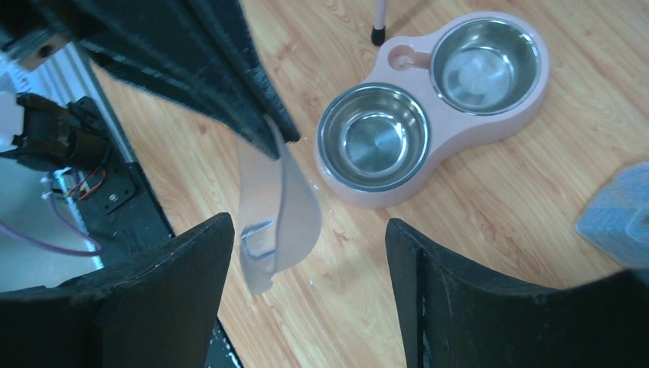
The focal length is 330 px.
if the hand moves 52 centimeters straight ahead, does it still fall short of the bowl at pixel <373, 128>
no

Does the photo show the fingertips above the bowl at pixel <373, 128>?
No.

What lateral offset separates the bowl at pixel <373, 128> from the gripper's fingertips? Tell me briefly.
Something like 7.3 centimeters right.

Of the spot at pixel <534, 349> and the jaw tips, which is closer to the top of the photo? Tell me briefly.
The jaw tips are nearer the top of the photo than the spot at pixel <534, 349>.

